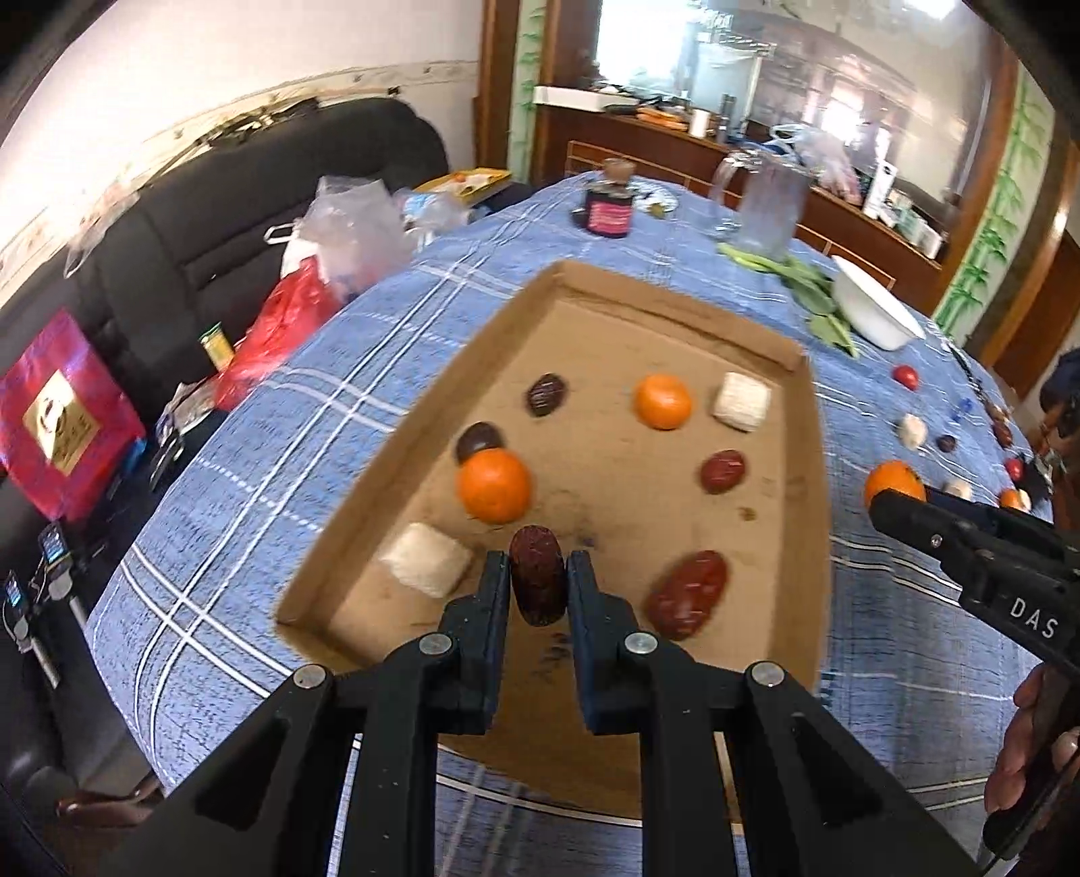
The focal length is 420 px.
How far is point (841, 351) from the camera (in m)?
0.30
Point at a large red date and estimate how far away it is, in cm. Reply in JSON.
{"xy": [689, 592], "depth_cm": 15.4}
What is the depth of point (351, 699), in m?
0.06
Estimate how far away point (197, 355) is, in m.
0.66
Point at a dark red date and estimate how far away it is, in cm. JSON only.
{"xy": [537, 582], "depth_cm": 11.2}
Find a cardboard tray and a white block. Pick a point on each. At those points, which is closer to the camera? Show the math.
Cardboard tray: at (676, 318), depth: about 28.7 cm
White block: at (427, 558), depth: about 15.4 cm
Depths: 15.4 < 28.7
Answer: white block
